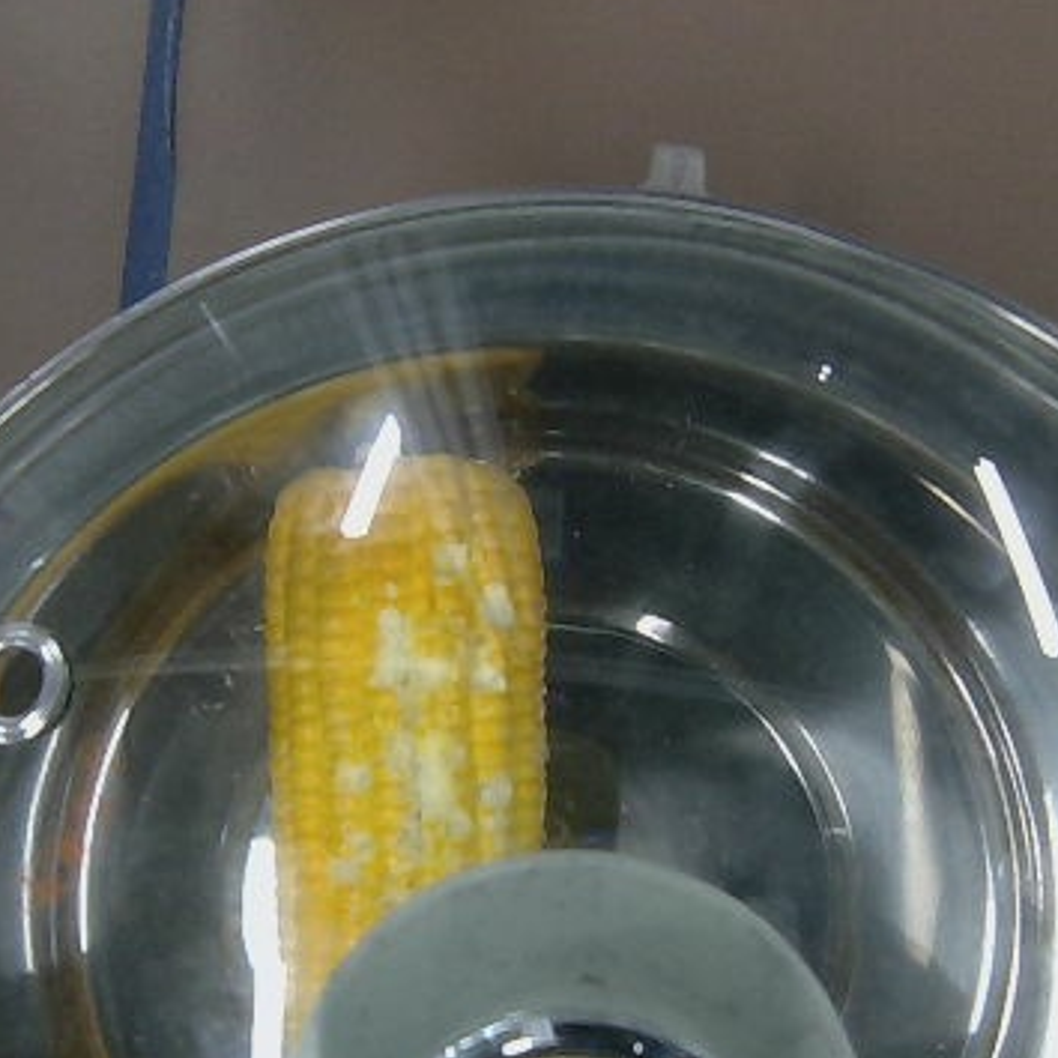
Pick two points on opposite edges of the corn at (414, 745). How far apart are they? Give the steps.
Real size ≈ 4.7 cm
Edge pixels: (271, 752), (546, 740)
Size in pixels = √((546 - 271)² + (752 - 740)²) = 275 px
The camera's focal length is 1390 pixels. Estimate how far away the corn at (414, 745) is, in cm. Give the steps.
Depth = focal length × real size / size in pixels = 1390 × 4.7 / 275 = 23.8 cm
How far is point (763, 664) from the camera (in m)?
0.274
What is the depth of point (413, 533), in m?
0.226
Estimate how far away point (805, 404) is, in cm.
21.2
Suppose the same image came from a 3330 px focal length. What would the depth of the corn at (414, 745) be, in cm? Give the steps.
Depth = focal length × real size / size in pixels = 3330 × 4.7 / 275 = 56.9 cm
